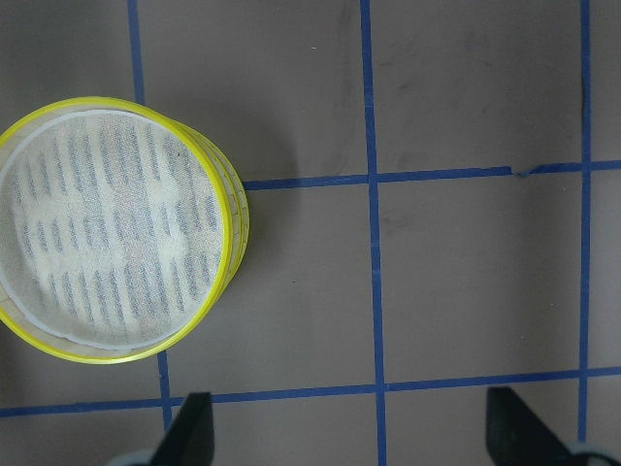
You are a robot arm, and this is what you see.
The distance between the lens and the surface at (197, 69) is 0.471 m.
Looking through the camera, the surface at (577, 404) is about 0.526 m away.
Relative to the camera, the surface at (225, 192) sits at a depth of 0.368 m.
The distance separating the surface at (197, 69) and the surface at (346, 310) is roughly 0.305 m.
